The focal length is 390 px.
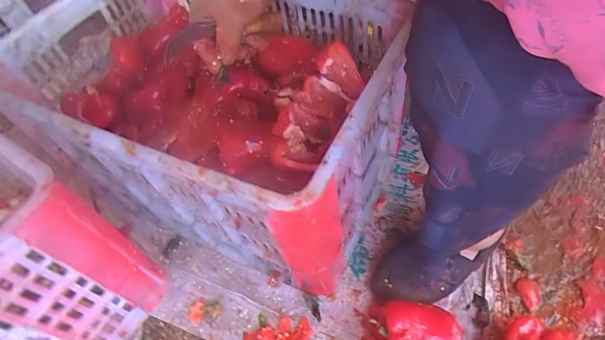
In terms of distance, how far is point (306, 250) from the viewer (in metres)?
0.47

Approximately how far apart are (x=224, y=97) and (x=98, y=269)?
0.904 feet

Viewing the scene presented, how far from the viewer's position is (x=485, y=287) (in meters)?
0.56

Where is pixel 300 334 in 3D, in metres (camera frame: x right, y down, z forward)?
(0.000, 0.232, 0.567)

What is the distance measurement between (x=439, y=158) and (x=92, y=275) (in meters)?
0.43

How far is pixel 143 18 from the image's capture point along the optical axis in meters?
0.75

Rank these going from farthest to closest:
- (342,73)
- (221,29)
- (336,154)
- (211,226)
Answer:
(211,226), (342,73), (221,29), (336,154)

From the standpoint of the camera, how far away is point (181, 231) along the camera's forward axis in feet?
2.30

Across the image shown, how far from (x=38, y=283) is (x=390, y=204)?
1.582 ft

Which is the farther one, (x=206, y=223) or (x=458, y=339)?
(x=206, y=223)

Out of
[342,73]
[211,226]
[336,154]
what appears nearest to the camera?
[336,154]

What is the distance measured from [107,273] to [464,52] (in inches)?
19.24

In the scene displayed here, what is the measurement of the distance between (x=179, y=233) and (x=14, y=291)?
29.7 cm

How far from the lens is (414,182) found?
690 millimetres

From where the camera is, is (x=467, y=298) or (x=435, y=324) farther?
(x=467, y=298)

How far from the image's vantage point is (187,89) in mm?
647

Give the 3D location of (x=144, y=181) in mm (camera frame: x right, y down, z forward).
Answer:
(-206, 14, 547)

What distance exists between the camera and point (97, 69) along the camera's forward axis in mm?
697

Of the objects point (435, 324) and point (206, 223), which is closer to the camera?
point (435, 324)

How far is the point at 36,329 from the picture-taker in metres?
0.46

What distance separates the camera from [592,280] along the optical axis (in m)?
0.54

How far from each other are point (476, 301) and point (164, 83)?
0.57 meters

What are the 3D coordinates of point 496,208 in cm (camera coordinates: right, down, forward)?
(17.6, 3.4, 33.8)
